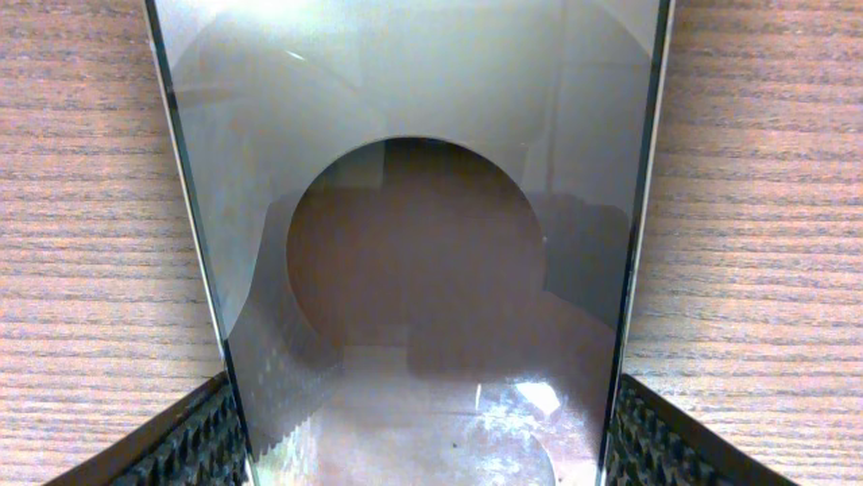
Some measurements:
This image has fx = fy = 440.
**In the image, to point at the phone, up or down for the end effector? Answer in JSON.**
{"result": "up"}

